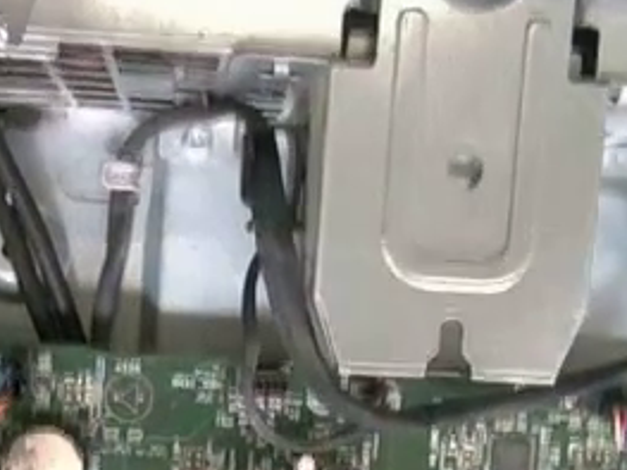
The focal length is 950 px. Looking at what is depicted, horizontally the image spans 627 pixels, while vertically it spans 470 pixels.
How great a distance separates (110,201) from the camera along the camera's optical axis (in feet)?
0.838

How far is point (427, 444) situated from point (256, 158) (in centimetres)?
10.9

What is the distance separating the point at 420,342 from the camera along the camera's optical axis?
16.7 centimetres

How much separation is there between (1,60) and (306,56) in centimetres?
6.1

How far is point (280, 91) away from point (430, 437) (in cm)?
10.9

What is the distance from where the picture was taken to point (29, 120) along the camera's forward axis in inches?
9.89

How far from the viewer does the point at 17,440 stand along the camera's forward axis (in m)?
0.232

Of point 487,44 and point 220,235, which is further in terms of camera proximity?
point 220,235

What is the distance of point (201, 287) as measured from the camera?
25.8cm

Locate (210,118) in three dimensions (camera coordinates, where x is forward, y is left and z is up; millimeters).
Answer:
(224, 24, 27)

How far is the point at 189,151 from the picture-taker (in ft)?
0.843

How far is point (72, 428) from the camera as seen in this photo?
0.239 metres

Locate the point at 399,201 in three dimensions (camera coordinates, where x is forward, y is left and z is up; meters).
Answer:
(0.167, -0.014, 0.005)

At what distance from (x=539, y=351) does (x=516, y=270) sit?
0.049 ft

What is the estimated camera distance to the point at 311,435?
248 millimetres

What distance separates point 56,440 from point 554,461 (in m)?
0.133

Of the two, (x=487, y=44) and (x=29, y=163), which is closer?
(x=487, y=44)

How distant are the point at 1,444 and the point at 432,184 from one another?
0.137 metres

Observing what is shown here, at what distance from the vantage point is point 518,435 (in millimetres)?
256

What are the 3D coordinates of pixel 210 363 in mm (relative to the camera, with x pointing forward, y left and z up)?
(244, 27, -34)
